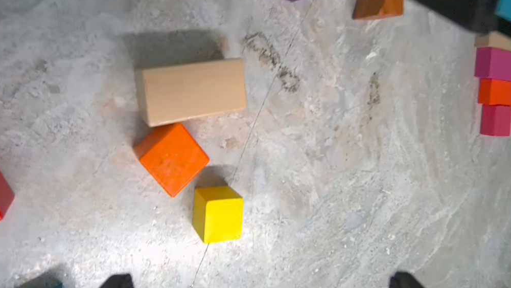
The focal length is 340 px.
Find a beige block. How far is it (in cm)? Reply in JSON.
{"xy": [184, 92], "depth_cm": 18.9}
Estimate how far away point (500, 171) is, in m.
0.383
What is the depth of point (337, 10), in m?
0.269
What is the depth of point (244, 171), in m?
0.242
